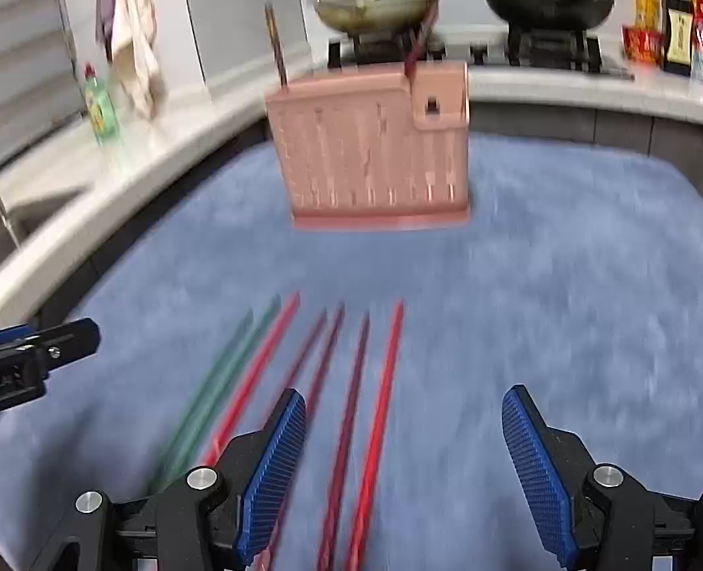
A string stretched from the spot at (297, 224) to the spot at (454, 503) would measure 318 mm.
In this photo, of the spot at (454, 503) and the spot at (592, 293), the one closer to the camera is the spot at (454, 503).
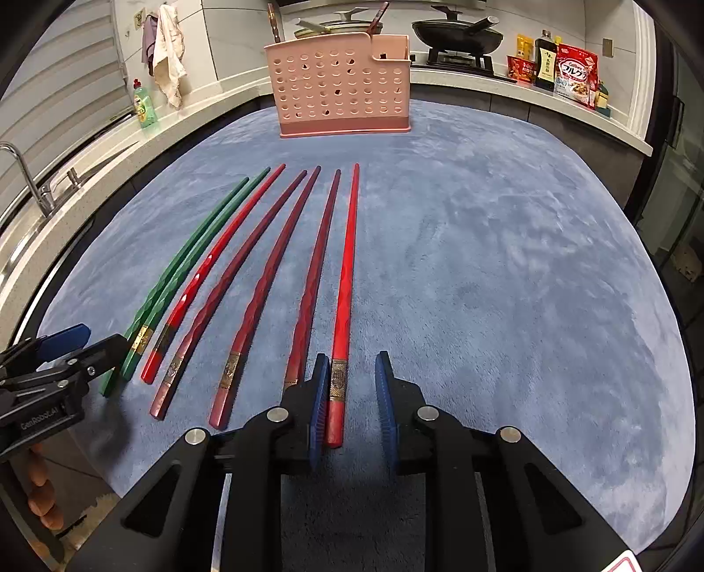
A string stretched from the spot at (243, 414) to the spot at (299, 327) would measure 52 mm.
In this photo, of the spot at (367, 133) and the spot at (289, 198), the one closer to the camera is the spot at (289, 198).
